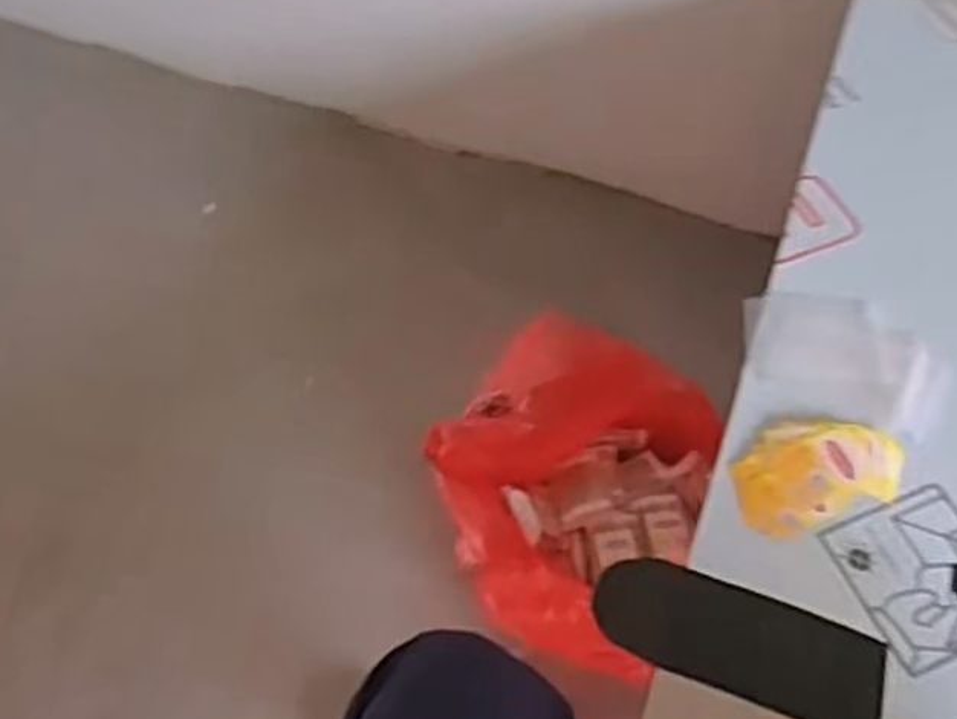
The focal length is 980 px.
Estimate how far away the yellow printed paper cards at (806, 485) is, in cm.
62.8
